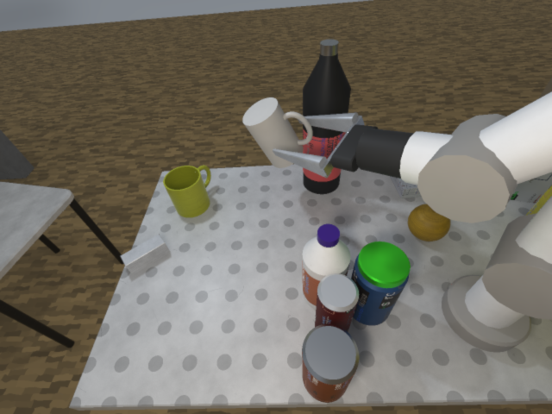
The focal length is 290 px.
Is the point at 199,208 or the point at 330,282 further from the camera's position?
the point at 199,208

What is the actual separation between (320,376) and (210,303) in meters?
0.256

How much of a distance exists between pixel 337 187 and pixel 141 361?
0.516m

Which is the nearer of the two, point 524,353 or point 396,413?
point 524,353

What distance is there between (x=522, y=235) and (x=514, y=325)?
0.177 metres

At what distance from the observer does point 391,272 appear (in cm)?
37.7

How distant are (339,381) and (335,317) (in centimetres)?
7.5

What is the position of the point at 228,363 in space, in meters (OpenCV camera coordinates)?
(-0.074, 0.242, 0.449)

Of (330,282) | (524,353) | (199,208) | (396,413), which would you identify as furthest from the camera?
(396,413)

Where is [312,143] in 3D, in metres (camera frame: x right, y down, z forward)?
(0.074, -0.127, 0.584)

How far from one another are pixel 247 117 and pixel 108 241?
105.2 centimetres

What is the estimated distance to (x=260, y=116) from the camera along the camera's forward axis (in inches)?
19.88

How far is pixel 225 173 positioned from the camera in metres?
0.753

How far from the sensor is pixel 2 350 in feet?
3.768

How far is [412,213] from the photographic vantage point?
0.558 metres

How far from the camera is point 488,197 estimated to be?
289 millimetres

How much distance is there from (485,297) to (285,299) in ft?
0.976

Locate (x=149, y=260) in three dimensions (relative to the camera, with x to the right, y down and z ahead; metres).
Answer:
(-0.250, 0.106, 0.574)

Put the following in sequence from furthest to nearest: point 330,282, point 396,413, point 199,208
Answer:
point 396,413, point 199,208, point 330,282

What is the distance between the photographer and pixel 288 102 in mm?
2307

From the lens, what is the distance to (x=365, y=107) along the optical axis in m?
2.174

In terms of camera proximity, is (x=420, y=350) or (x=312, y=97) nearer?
(x=420, y=350)

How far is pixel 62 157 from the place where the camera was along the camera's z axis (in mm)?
2013
